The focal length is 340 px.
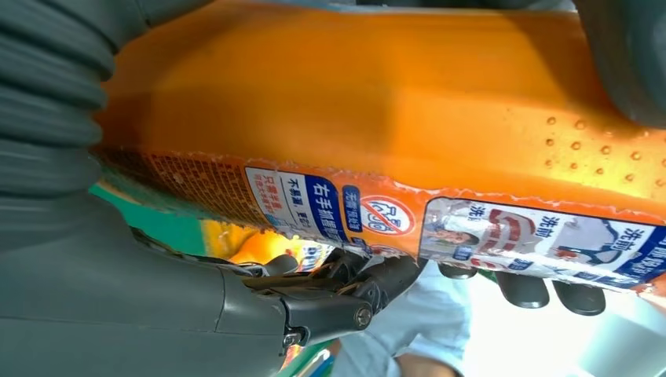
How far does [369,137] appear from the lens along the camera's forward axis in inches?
3.23

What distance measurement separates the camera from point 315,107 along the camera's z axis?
8.4 cm

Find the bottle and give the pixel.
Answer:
(353,101)

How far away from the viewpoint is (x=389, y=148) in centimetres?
8.1
